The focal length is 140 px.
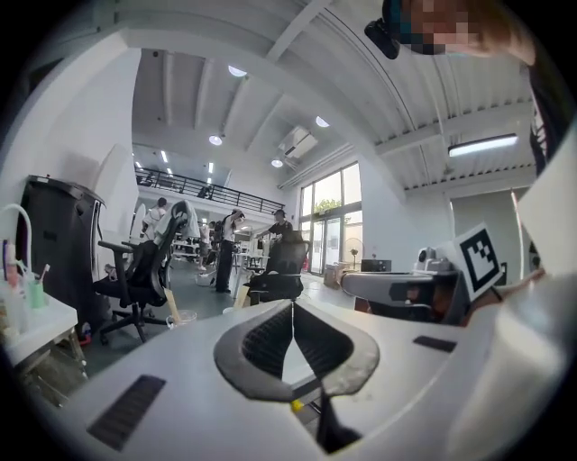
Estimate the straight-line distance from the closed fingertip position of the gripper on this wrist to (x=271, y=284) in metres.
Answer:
1.375

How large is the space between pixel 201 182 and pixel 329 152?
211.75 inches

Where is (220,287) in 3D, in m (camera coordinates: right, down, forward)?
(-1.299, 1.054, 2.235)

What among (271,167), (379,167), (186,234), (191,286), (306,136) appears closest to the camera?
(186,234)

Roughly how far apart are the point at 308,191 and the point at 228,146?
14.445ft

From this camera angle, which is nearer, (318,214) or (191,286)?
(191,286)

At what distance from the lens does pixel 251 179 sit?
20.678ft

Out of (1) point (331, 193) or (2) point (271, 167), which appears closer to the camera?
(1) point (331, 193)

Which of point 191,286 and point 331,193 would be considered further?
point 331,193

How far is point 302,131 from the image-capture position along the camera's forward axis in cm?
407.8

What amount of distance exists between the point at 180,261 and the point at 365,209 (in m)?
6.928

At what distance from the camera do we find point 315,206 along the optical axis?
18.937 ft

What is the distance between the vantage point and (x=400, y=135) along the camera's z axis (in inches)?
53.78

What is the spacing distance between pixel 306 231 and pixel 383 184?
3.584 m

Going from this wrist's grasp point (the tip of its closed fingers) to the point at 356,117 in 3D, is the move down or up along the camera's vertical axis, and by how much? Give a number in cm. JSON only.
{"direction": "up", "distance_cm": 145.1}

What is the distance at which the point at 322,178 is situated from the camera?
5696 mm

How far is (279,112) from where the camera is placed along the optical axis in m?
4.007

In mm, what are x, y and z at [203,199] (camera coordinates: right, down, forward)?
(-3470, -1259, 4767)

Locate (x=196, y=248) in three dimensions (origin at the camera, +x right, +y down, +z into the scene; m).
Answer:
(-4.087, 0.788, 5.200)

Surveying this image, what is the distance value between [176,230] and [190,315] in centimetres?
73.3

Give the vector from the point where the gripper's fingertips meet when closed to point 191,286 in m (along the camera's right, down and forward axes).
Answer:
(-1.918, 1.027, 2.051)

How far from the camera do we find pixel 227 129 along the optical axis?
182.93 inches

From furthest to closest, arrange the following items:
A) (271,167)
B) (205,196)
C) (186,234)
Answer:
(271,167)
(205,196)
(186,234)

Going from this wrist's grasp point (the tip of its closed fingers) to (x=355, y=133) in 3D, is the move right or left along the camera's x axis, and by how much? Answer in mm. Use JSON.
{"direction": "right", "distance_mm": 794}

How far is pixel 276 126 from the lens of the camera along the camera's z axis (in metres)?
4.659

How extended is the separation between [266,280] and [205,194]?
5484mm

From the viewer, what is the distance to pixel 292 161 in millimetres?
5709
